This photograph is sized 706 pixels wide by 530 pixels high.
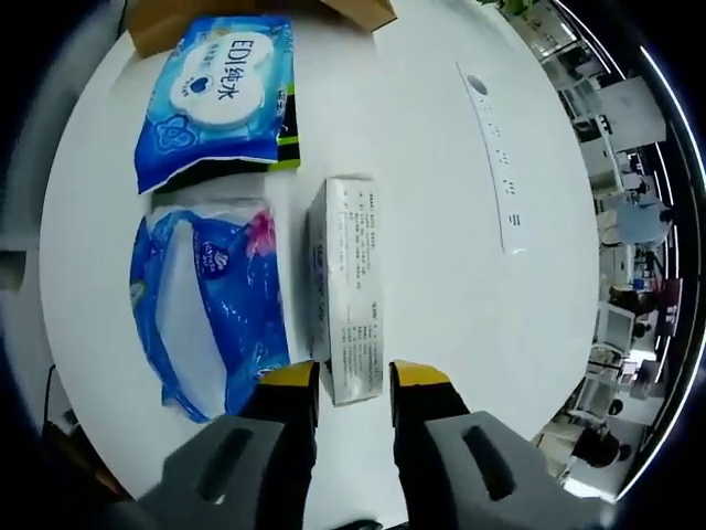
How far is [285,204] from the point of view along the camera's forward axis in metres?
0.160

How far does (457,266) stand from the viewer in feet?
0.673

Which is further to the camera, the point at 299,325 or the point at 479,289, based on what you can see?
the point at 479,289

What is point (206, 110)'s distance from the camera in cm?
10.4

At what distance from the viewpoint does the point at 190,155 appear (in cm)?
10.2

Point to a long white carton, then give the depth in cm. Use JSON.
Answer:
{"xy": [349, 287], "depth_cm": 10.8}

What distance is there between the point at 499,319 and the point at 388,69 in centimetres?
31.1

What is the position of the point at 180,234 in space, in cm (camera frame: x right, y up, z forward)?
(-8.6, 1.3, 9.1)

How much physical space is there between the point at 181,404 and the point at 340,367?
0.309 feet

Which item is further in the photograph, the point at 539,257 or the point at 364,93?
the point at 539,257

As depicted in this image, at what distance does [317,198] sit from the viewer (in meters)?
0.129

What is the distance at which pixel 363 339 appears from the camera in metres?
0.110

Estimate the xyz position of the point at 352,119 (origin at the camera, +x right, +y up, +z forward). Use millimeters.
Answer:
(-2, 123, 177)

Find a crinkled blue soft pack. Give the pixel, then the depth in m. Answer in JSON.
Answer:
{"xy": [207, 306], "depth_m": 0.094}

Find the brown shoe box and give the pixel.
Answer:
(149, 20)

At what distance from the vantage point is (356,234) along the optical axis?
4.34 inches

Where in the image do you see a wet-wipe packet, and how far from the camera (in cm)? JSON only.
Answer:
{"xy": [221, 97], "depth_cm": 10.7}

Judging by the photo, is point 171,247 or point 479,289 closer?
point 171,247

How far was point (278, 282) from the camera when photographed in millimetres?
126

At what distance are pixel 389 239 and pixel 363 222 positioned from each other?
7.6cm

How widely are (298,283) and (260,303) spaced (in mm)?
51
